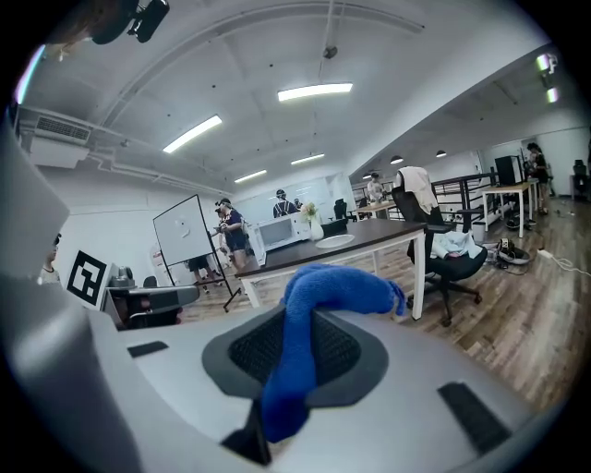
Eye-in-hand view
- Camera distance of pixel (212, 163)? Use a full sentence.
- Pixel (212, 163) is at a depth of 431.0 centimeters.
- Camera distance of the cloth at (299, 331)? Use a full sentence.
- The cloth at (299, 331) is at a depth of 9.2 centimeters.
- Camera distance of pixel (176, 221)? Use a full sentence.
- Pixel (176, 221) is at a depth of 184.3 centimeters.
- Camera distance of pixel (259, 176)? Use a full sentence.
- Pixel (259, 176) is at a depth of 531.5 centimeters.
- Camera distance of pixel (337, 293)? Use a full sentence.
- Pixel (337, 293) is at a depth of 9.9 centimeters.
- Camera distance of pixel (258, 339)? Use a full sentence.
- Pixel (258, 339) is at a depth of 6.6 centimeters.
